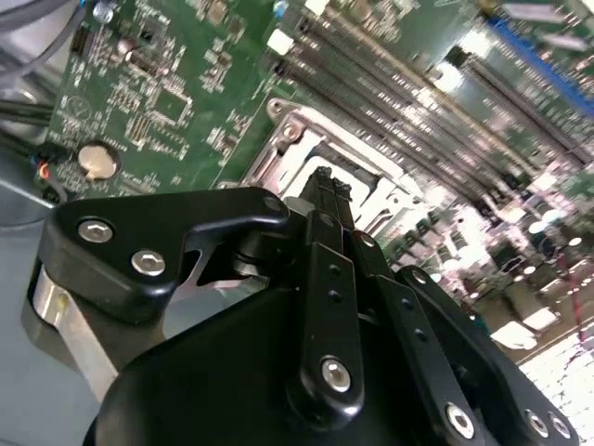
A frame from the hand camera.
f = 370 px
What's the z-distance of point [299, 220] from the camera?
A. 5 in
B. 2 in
A

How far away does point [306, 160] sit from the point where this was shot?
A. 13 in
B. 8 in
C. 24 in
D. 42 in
B

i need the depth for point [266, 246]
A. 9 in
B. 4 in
B

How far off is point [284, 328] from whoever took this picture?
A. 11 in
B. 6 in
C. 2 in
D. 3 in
D

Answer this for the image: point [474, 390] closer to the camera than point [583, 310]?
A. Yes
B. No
A

